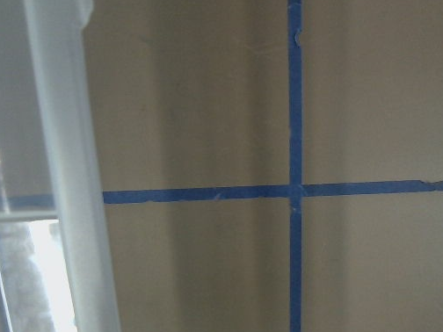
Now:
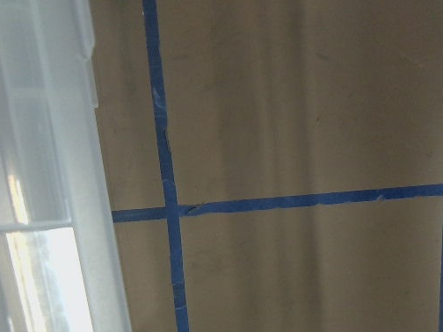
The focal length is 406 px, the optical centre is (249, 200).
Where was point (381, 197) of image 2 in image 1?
[219, 196]
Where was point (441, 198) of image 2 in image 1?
[287, 199]
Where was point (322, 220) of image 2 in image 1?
[154, 219]
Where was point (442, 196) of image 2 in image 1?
[288, 197]
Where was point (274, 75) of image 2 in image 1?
[91, 58]
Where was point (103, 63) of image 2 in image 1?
out of view
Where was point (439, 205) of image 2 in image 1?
[284, 208]
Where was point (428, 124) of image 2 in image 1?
[269, 119]
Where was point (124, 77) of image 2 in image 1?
out of view
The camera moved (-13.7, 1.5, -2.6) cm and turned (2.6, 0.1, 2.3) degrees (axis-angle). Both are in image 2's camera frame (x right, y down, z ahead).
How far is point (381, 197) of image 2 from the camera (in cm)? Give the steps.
In image 1: (219, 196)
Lens distortion: small
Without the rotation = (219, 196) rotated by (-2.6, -0.1, -2.3) degrees = (219, 216)
Shift in x = 219 - 381 = -162 px
Pixels from centre = 219 - 249 = -30 px
Depth = (focal length * move right - pixels from centre * move ahead) / shift = (406 * (-13.7) - (-30) * (-2.6)) / (-162) = (-5562.2 - 78) / (-162) = -5640.2 / (-162) = 34.8 cm
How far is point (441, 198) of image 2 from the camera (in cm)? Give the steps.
In image 1: (287, 199)
Lens distortion: small
Without the rotation = (287, 199) rotated by (-2.6, -0.1, -2.3) degrees = (287, 216)
Shift in x = 287 - 441 = -154 px
Pixels from centre = 287 - 249 = 38 px
Depth = (focal length * move right - pixels from centre * move ahead) / shift = (406 * (-13.7) - 38 * (-2.6)) / (-154) = (-5562.2 - (-98.8)) / (-154) = -5463.4 / (-154) = 35.5 cm
